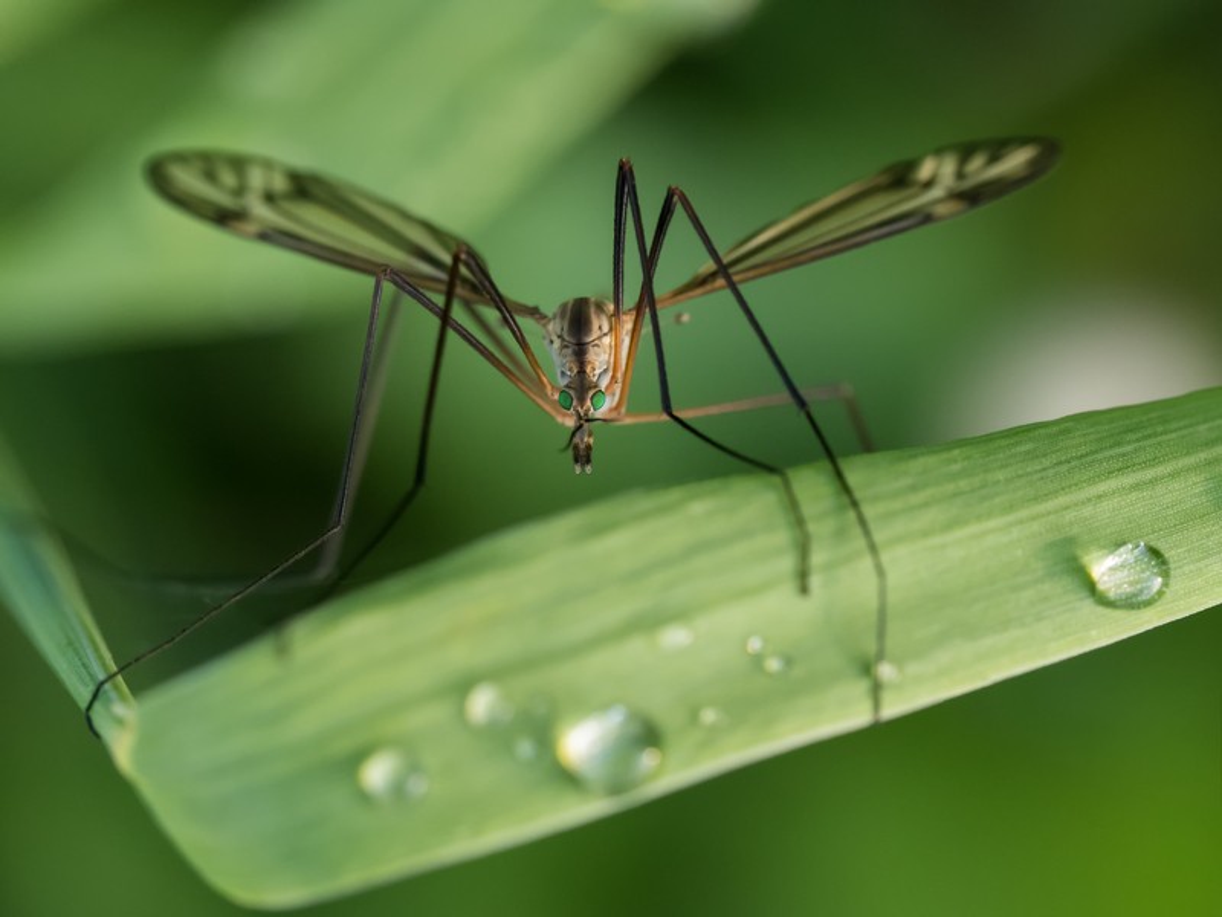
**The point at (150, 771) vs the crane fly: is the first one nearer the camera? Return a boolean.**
true

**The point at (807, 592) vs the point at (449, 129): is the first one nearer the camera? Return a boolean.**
true

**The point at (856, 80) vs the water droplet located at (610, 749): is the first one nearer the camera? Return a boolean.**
false

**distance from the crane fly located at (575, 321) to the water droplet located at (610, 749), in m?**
about 0.033 m

